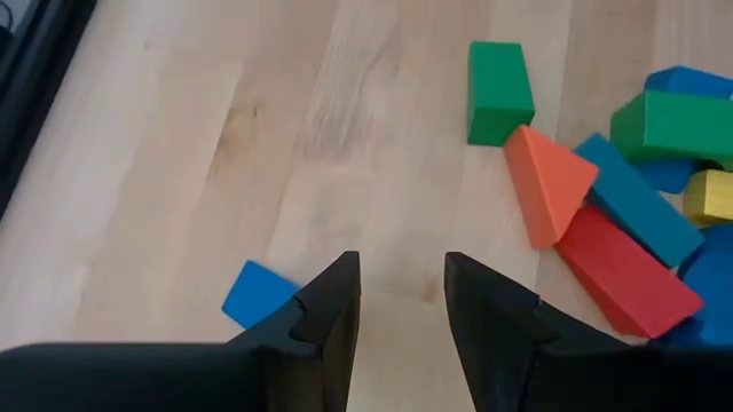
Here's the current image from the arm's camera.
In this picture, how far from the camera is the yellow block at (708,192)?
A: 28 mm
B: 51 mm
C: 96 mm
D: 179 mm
D
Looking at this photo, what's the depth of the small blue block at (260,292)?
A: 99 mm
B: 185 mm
B
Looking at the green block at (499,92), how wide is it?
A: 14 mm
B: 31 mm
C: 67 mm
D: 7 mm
B
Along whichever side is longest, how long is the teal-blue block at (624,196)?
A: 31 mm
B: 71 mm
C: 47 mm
B
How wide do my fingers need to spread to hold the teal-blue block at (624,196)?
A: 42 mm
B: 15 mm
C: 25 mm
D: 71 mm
C
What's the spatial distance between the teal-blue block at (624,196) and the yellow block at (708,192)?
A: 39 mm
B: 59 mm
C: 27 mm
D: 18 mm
A
